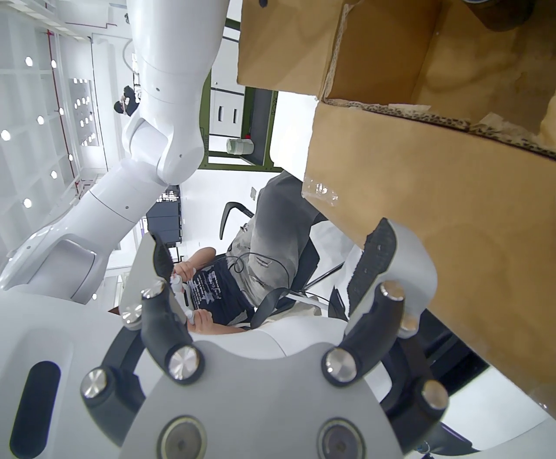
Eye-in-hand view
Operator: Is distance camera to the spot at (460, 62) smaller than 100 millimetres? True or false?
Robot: False
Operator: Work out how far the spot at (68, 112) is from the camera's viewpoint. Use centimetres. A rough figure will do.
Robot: 508 centimetres
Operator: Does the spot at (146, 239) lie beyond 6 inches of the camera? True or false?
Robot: False
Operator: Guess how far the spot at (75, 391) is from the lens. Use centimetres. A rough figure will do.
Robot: 15 centimetres
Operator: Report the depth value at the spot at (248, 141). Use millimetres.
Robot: 1112 millimetres
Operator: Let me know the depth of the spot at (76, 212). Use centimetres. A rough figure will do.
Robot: 33 centimetres
